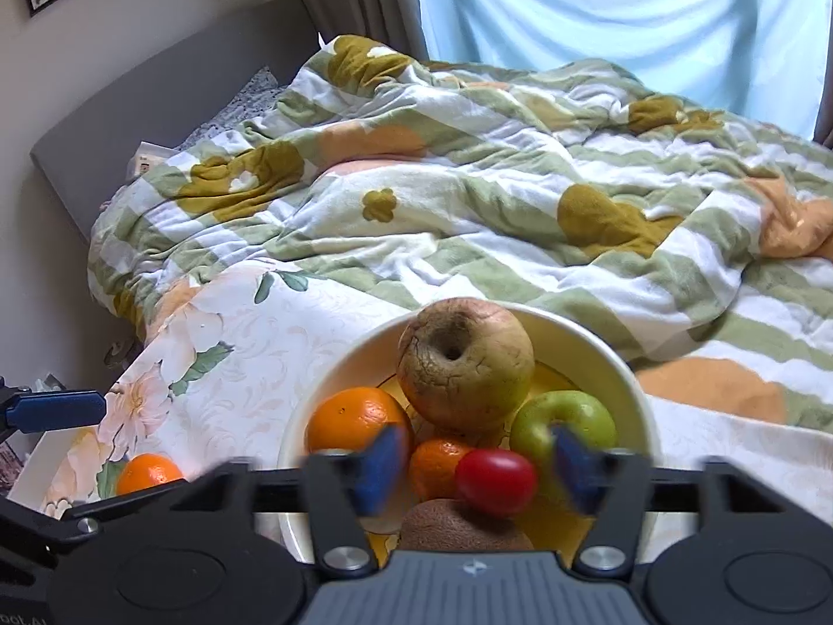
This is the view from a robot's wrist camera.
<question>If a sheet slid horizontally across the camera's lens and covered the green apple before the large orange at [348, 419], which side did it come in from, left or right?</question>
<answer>right</answer>
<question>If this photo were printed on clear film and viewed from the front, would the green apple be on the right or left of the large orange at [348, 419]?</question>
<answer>right</answer>
